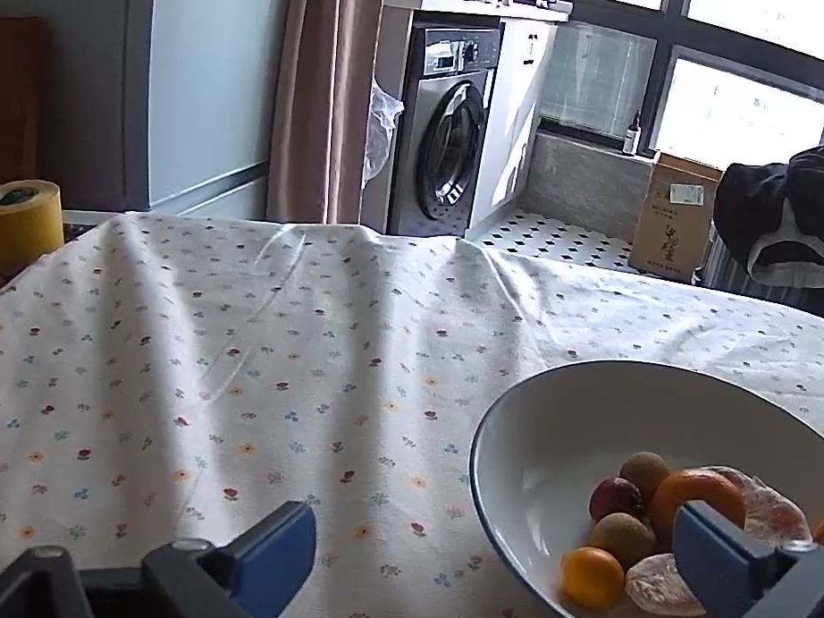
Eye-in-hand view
Question: If the gripper ignored the item closer to the image's bottom edge, which of the yellow tape roll near (14, 226) or the small tangerine near (592, 577) would it pick?
1: the small tangerine 2: the yellow tape roll
Answer: 2: the yellow tape roll

Question: Zoomed in at the top of this image and scrolling down, which of the small tangerine near (592, 577) or the yellow tape roll near (14, 226) comes into view first?
1: the small tangerine 2: the yellow tape roll
Answer: 2: the yellow tape roll

Question: If the robot finishes with the yellow tape roll near (14, 226) and moves on to the small tangerine near (592, 577), is its sideways motion in the image to the left or right?
1: right 2: left
Answer: 1: right

Question: If a laser pointer held at the red plum near (618, 496) put its dot on the yellow tape roll near (14, 226), in which direction across the image was it shining, right or left?
1: right 2: left
Answer: 2: left

Question: To fix the centring error on the small tangerine near (592, 577), should the camera be rotated right or left?
1: left 2: right
Answer: 2: right

